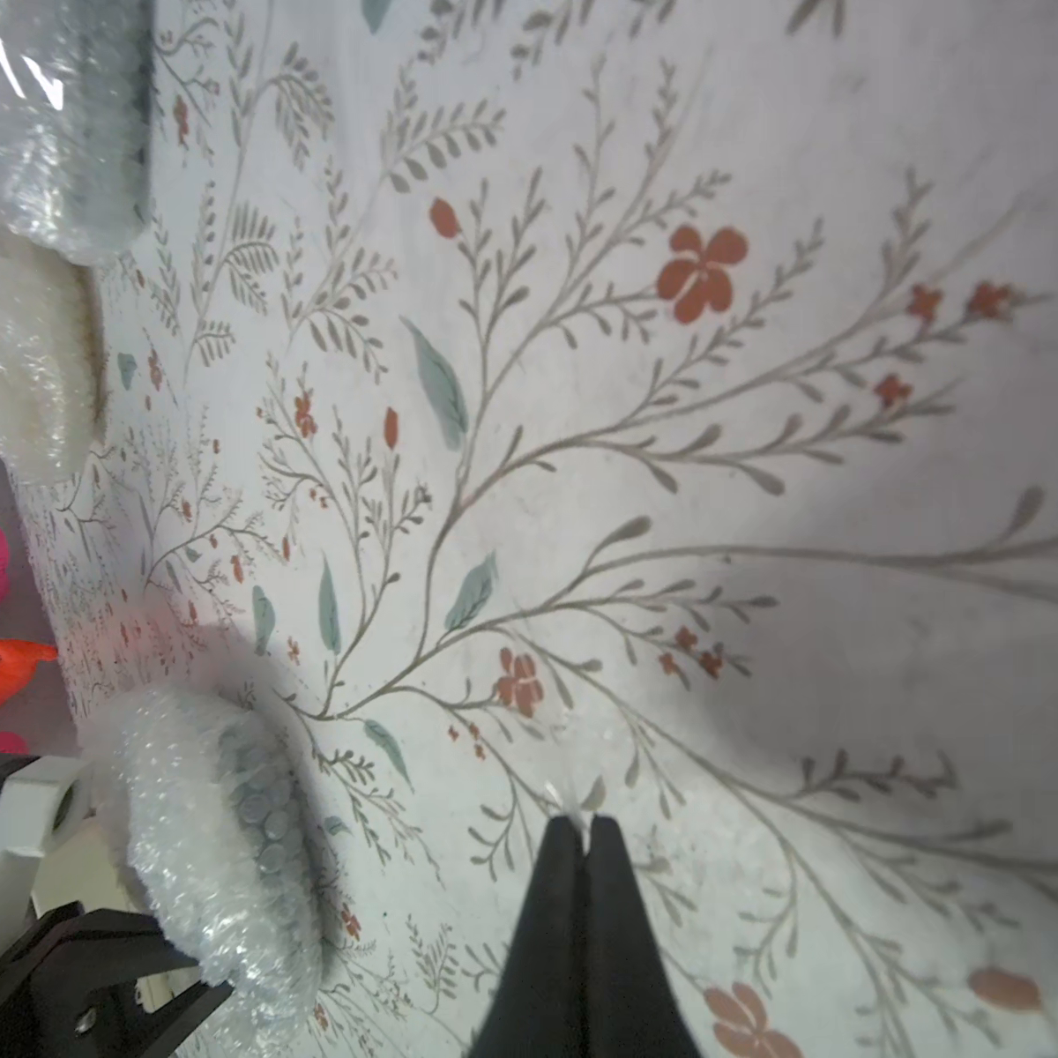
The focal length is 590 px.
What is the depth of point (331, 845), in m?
0.232
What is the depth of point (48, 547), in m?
0.580
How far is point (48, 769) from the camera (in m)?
0.258
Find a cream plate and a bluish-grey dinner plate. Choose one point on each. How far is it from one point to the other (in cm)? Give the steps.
Cream plate: pixel (19, 368), depth ≈ 30.6 cm
Bluish-grey dinner plate: pixel (266, 805), depth ≈ 22.2 cm
Difference across the image ≈ 24.4 cm
Depth difference = 30.6 - 22.2 = 8.4 cm
Distance = sqrt(difference across the image^2 + depth difference^2) = sqrt(24.4^2 + 8.4^2) = 25.8 cm
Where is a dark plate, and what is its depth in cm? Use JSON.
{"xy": [97, 129], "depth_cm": 20.6}
